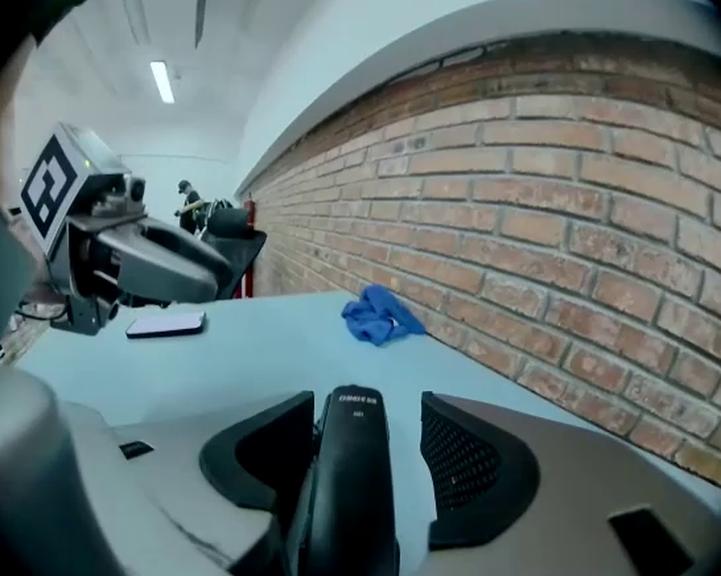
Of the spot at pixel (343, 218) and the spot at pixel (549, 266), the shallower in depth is the spot at pixel (549, 266).
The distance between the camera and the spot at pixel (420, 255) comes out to 43.3 cm.
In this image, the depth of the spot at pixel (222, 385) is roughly 20.9 cm.
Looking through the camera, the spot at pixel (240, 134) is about 250.3 cm away.
